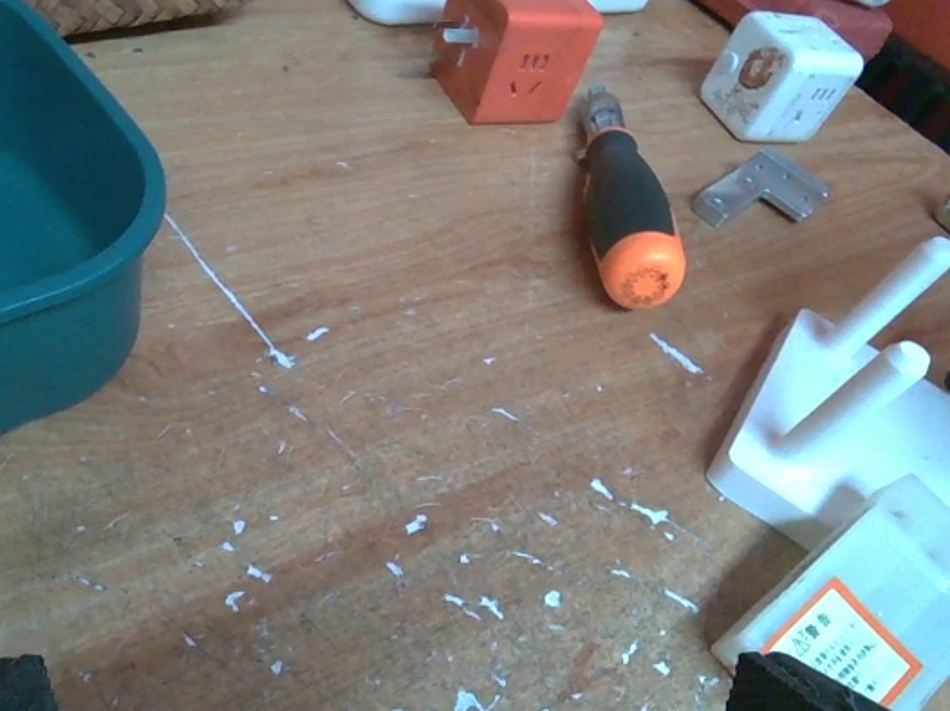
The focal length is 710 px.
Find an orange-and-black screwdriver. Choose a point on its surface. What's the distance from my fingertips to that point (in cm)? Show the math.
Where the fingertips would meet: pixel (389, 689), depth ~ 9.5 cm
Orange-and-black screwdriver: pixel (634, 239), depth ~ 28.7 cm
Forward = object depth - fingertip depth = 28.7 - 9.5 = 19.2 cm
Right of the fingertips ~ 10.2 cm
Down from the fingertips ~ -11.7 cm
Total distance = sqrt(forward**2 + right**2 + down**2) = sqrt(19.2**2 + 10.2**2 + (-11.7)**2) = 24.7 cm
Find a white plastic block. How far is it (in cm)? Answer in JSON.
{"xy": [782, 71], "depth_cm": 40.2}
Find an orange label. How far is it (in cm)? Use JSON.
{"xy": [835, 636], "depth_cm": 21.2}
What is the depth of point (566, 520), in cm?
24.4
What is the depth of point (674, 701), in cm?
21.4
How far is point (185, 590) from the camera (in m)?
0.20
